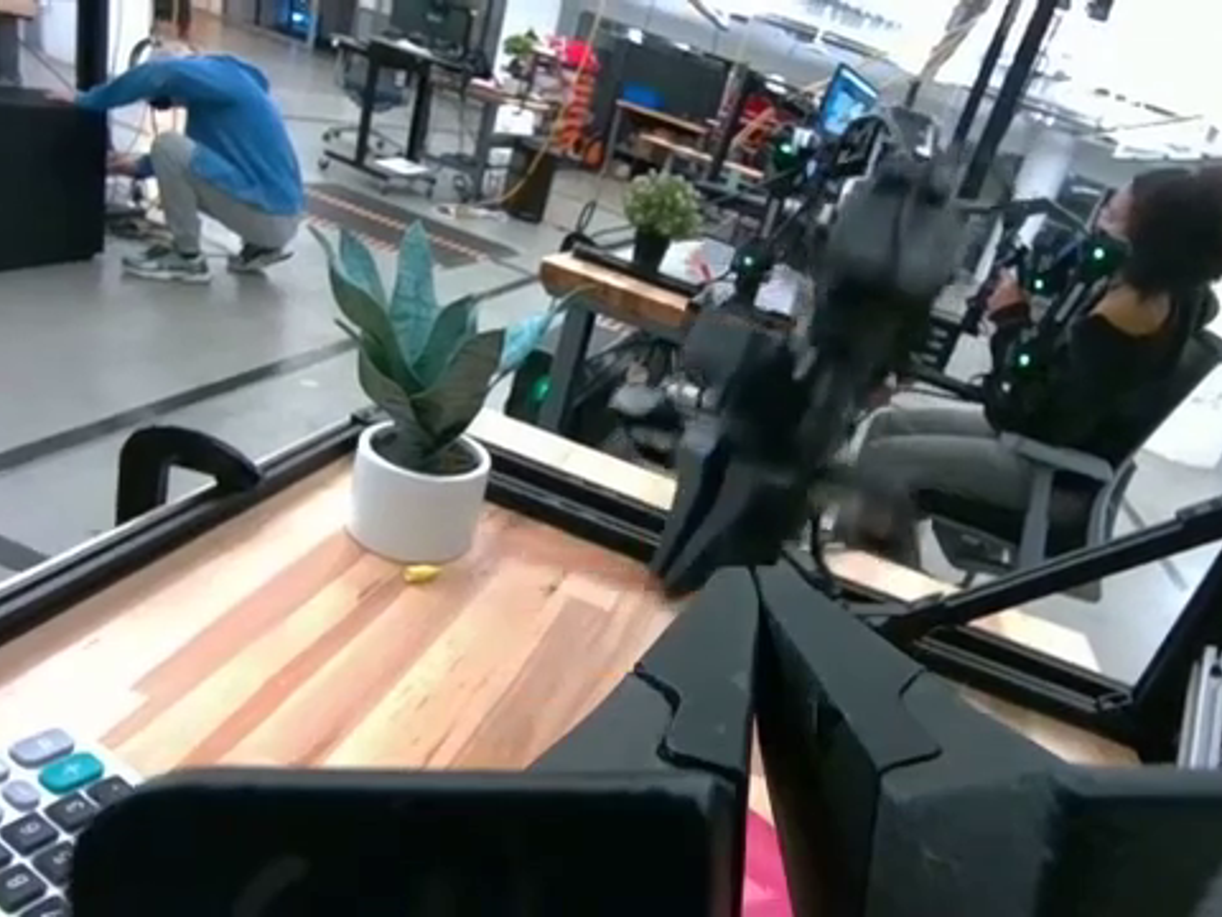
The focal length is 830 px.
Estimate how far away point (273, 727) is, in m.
0.460
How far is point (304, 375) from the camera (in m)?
2.910
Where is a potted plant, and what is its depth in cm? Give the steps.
Position in the image: (660, 205)
Endpoints: (661, 174), (661, 263)
Size in the image = 263 − 174 = 89 px
Physical size ≈ 20.6 cm
Depth = focal length × physical size ÷ size in the image = 830 × 20.6 ÷ 89 = 192.1 cm
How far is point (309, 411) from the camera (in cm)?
268.9
